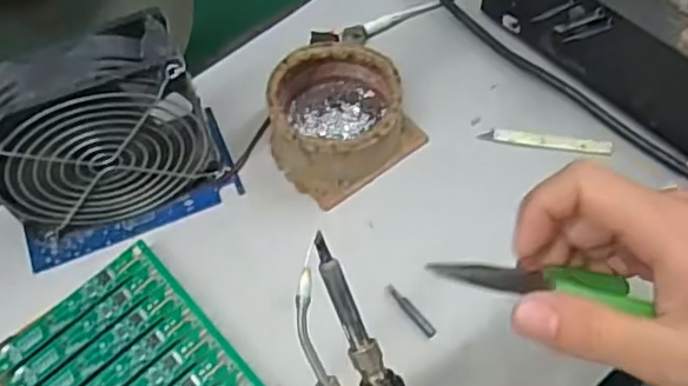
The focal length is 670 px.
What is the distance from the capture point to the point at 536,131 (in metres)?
0.441

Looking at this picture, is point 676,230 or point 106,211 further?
point 106,211

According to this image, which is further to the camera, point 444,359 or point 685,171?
point 685,171

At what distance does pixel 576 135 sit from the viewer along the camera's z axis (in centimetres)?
43.3

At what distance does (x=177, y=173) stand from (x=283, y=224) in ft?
0.235

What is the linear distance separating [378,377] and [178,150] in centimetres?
18.9

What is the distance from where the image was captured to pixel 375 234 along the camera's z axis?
0.418m

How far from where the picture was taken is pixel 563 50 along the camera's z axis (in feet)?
1.486

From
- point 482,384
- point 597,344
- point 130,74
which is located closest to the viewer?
point 597,344

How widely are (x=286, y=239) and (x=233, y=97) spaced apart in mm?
116

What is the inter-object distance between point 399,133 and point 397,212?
54mm

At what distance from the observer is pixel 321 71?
1.503 feet

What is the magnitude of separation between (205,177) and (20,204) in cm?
10.9

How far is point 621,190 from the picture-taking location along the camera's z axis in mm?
262

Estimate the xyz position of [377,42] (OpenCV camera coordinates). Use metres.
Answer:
(0.024, -0.108, 0.483)

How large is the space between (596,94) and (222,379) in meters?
0.296

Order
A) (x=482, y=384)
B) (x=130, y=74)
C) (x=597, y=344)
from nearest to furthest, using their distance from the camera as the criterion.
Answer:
(x=597, y=344), (x=130, y=74), (x=482, y=384)

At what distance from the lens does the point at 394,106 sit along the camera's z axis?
0.409 meters

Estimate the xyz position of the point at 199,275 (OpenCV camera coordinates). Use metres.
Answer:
(-0.087, 0.050, 0.403)

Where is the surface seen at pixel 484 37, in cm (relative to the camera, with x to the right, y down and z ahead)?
(10.0, -11.1, 47.7)

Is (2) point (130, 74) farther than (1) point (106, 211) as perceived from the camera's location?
No

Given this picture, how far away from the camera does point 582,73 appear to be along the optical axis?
444 millimetres

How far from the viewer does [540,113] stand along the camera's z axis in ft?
1.460
